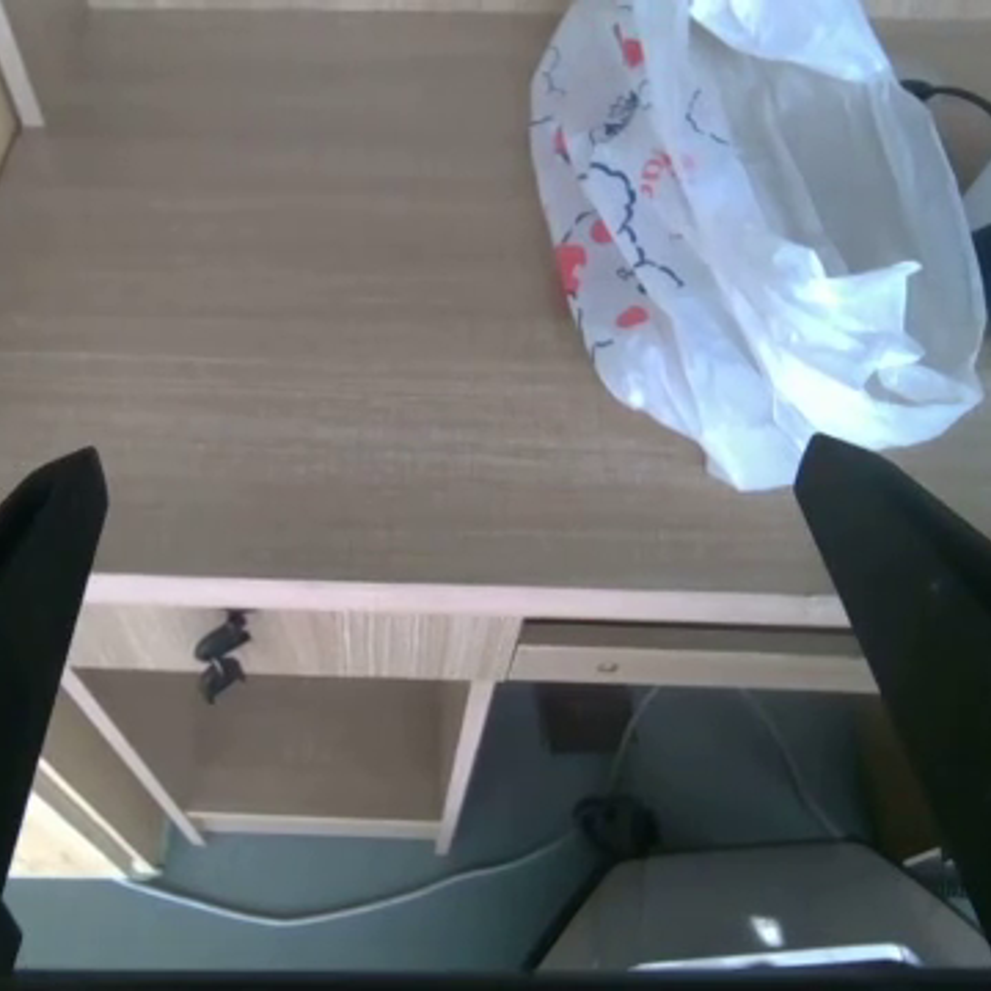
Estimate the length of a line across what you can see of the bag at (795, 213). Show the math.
Actual span ≈ 21.7 cm
Opposite edges: (559, 276), (950, 173)
Apparent span = √((950 − 559)² + (276 − 173)²) = 404 px
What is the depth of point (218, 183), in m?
0.539
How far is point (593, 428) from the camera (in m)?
0.442
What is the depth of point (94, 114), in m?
0.574
